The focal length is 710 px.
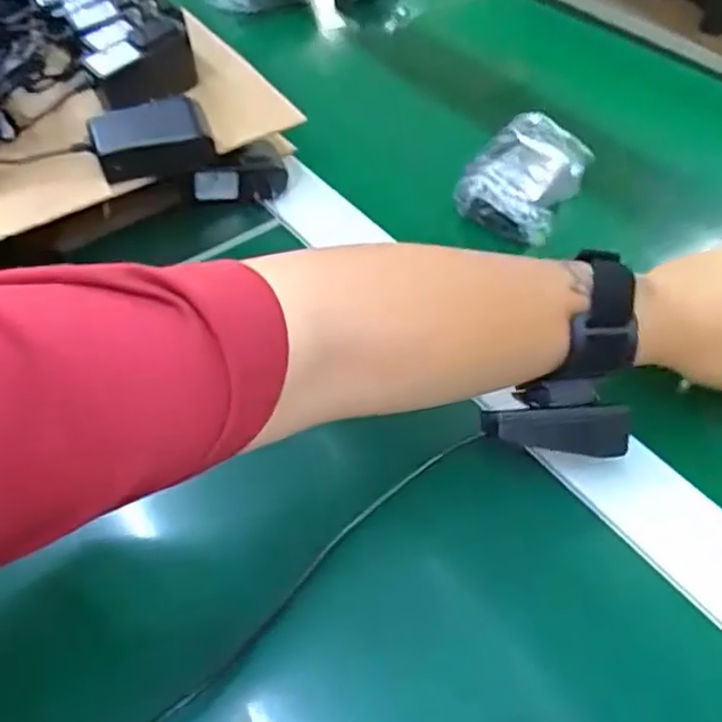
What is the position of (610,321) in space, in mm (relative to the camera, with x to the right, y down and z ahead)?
(115, -18, 325)

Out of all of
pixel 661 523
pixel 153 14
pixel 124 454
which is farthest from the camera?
pixel 153 14

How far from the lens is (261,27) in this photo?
77.8cm

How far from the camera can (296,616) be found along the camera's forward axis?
1.229 ft

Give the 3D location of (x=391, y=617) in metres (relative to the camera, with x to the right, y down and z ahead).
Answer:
(0.016, 0.136, 0.376)

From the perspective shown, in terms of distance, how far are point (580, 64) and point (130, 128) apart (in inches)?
19.72

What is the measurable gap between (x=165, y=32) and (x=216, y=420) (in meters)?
0.344

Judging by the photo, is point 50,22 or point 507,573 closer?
point 507,573

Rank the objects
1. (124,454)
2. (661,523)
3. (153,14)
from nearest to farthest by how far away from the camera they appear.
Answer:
(124,454), (661,523), (153,14)

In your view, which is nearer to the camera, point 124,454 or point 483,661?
point 124,454

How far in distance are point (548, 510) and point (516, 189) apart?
24.7 cm

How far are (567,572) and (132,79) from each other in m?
0.403

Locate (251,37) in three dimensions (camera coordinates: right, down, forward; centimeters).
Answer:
(-12.2, -35.8, 78.5)

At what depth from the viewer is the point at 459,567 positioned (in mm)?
377

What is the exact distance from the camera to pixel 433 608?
1.230 feet

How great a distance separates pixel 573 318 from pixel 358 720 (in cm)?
22.7

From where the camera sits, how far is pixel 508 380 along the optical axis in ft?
1.111

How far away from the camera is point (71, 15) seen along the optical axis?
0.511 m

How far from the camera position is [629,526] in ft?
1.164

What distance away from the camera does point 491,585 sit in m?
0.373

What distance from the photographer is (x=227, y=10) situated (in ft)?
2.500

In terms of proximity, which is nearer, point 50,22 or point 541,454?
point 541,454

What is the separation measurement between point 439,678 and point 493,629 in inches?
1.48
